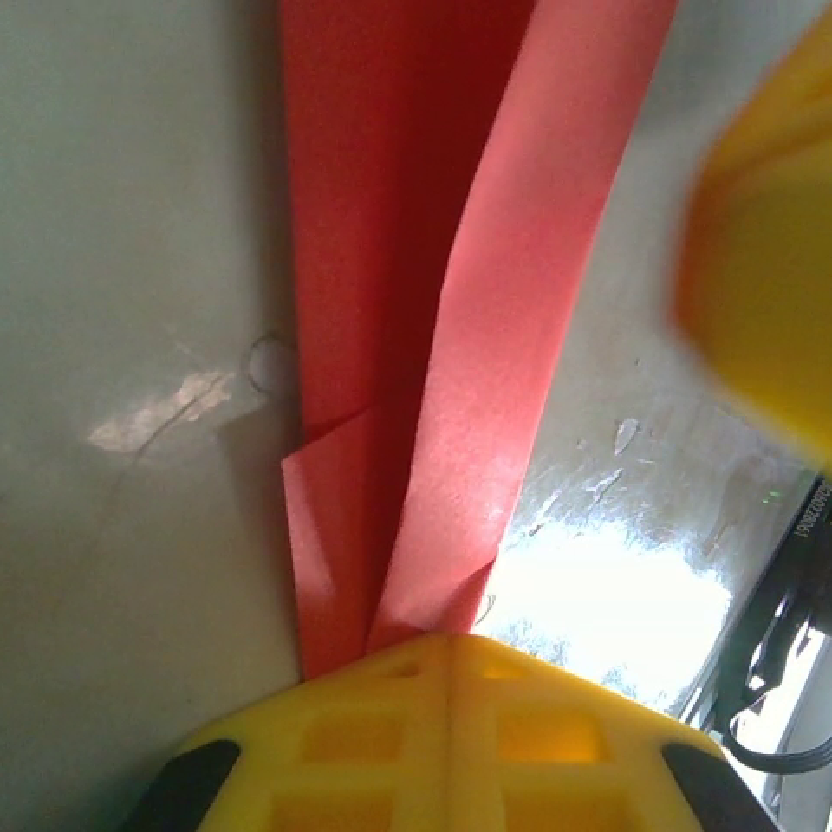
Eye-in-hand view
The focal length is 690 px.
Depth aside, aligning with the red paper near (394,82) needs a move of 0.2 in left and 2.9 in up.
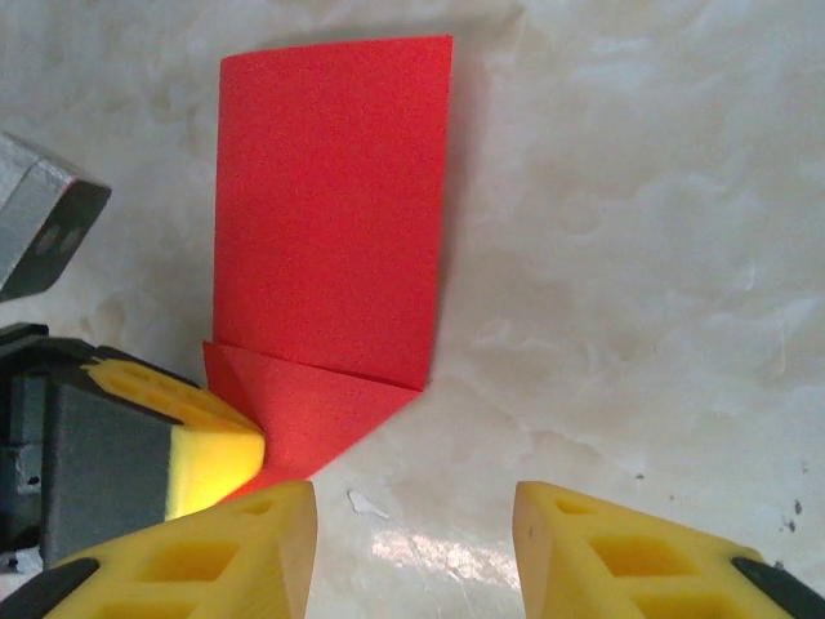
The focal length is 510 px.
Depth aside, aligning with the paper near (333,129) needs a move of 1.0 in left and 2.2 in up.
